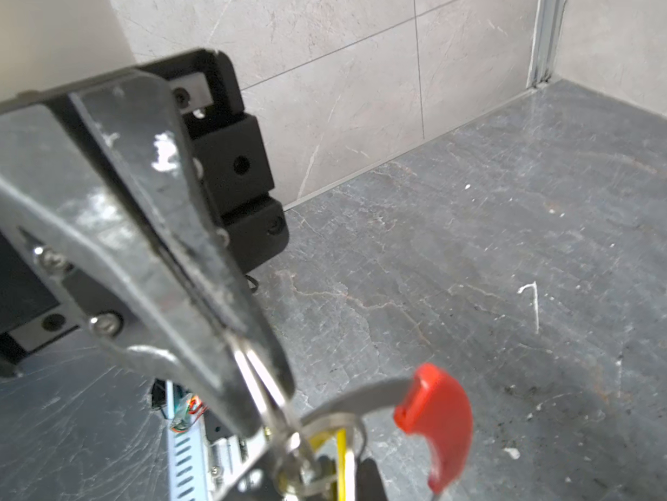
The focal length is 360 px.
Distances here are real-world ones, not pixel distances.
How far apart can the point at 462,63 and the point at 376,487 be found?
801mm

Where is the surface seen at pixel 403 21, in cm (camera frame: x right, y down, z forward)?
(12.5, -37.3, 64.9)

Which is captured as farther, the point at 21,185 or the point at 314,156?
the point at 314,156

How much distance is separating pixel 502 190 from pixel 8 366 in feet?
1.919

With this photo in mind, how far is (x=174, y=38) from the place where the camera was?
21.81 inches

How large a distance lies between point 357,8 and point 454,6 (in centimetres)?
19.0

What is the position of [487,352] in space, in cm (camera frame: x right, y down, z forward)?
(17.2, 10.7, 39.4)

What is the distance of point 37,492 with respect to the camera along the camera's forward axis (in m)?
0.425

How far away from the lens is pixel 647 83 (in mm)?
602

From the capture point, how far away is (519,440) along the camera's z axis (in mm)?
330

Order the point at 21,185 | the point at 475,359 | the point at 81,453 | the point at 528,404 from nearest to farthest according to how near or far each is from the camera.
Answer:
the point at 21,185 → the point at 528,404 → the point at 475,359 → the point at 81,453

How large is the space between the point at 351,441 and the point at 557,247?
0.469m

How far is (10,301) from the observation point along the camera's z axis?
108 mm

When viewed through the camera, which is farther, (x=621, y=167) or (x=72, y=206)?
(x=621, y=167)

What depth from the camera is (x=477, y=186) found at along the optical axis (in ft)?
1.907

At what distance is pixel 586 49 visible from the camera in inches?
26.92

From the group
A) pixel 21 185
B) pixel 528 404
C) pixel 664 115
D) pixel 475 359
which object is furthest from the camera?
pixel 664 115

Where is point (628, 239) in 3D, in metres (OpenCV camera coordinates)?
(0.372, -0.013, 0.442)

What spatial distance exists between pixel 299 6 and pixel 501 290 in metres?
0.500

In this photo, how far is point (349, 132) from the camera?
0.724 metres

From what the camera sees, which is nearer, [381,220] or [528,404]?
[528,404]

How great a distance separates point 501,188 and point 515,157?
0.265 ft

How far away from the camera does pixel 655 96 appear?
0.596 m
